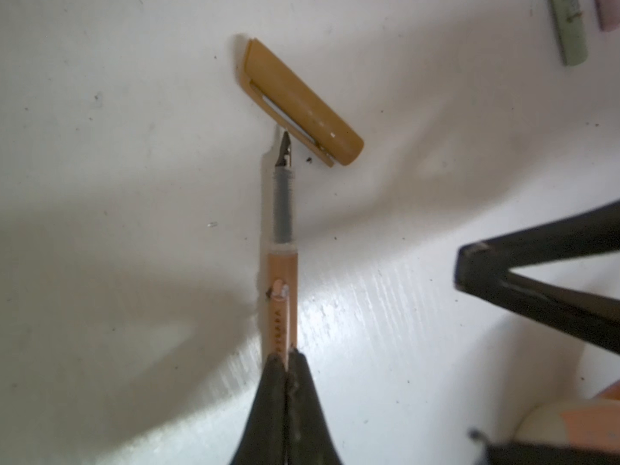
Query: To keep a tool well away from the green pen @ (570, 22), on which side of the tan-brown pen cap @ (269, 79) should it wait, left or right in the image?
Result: left
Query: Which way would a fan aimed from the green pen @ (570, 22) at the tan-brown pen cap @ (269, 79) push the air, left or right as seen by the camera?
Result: left
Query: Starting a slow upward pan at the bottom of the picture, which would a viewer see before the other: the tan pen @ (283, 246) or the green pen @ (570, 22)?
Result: the tan pen
